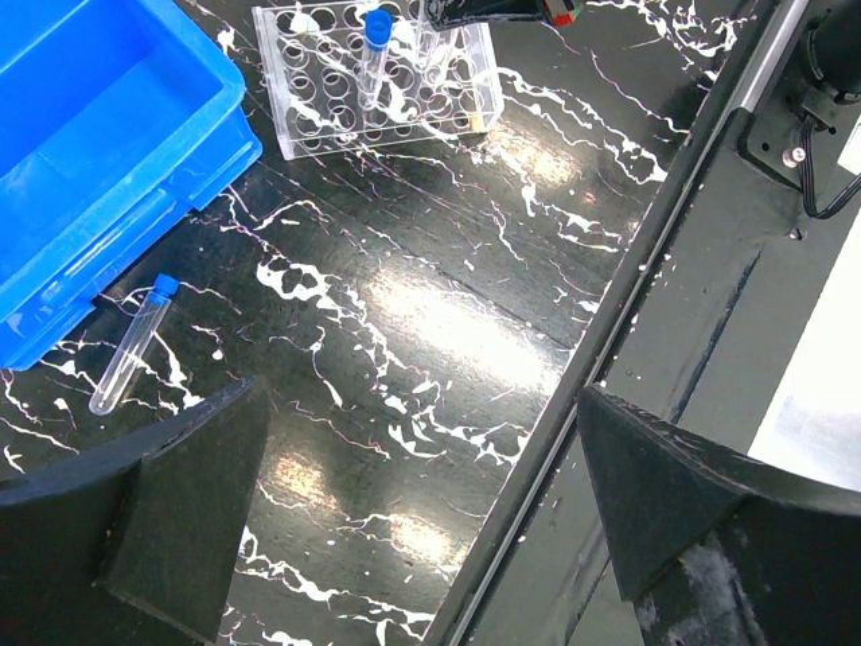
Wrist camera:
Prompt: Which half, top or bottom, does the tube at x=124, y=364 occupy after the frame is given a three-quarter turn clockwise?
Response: bottom

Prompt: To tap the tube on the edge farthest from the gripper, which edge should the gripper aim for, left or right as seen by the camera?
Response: left

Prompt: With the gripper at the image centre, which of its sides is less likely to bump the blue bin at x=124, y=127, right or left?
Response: right

